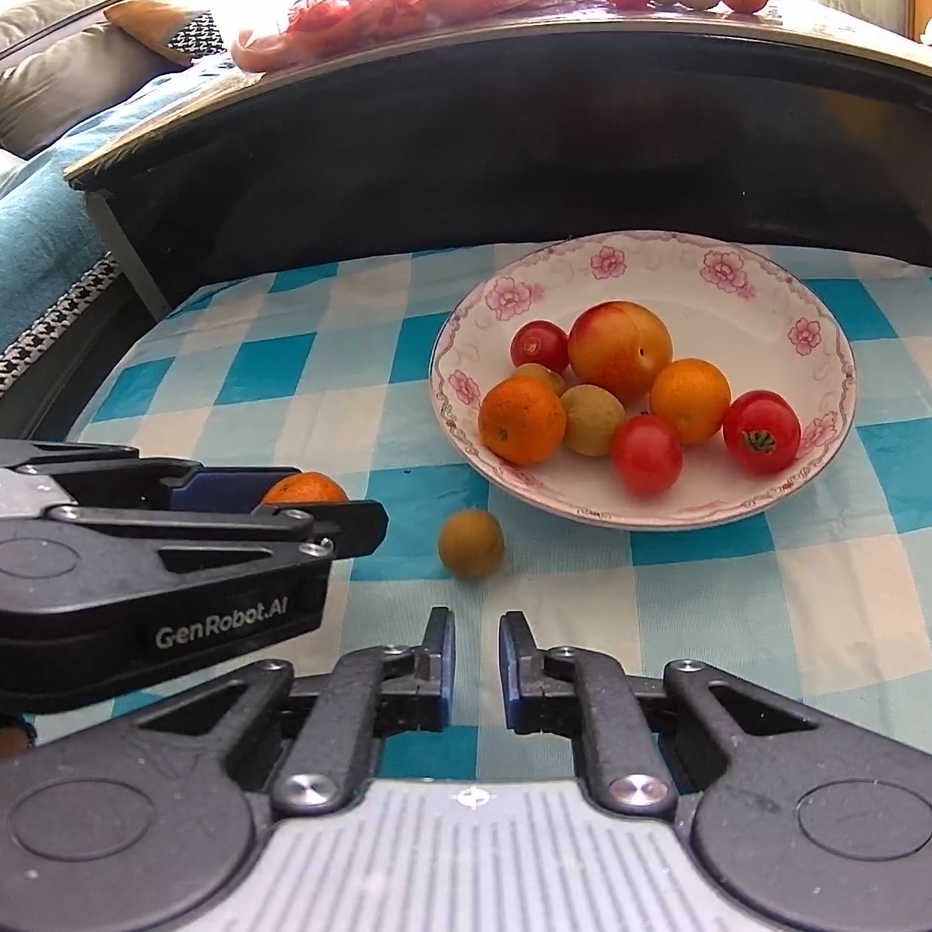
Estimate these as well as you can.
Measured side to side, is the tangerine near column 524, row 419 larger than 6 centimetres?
no

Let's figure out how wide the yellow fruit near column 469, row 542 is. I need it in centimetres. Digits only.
2.4

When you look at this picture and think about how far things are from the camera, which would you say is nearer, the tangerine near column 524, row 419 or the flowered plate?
tangerine

